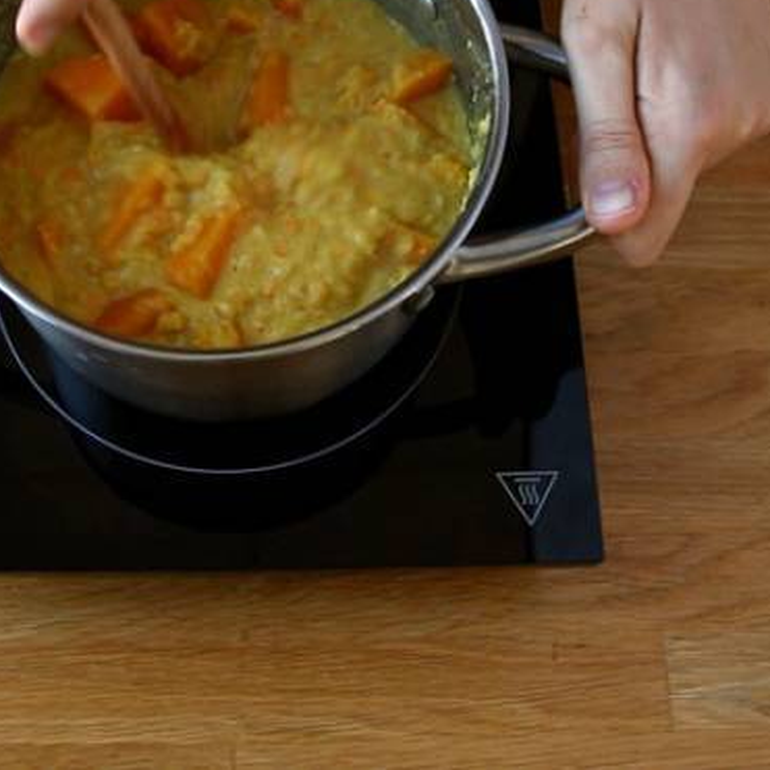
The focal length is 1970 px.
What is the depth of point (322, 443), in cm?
78.1
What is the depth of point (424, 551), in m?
0.757
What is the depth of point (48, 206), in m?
0.806
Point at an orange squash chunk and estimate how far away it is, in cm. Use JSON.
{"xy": [92, 88], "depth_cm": 81.8}
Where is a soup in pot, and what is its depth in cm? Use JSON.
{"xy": [254, 171], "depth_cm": 80.3}
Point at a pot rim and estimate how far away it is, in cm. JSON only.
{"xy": [308, 337], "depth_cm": 68.1}
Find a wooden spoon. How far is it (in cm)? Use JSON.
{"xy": [133, 67], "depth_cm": 76.6}
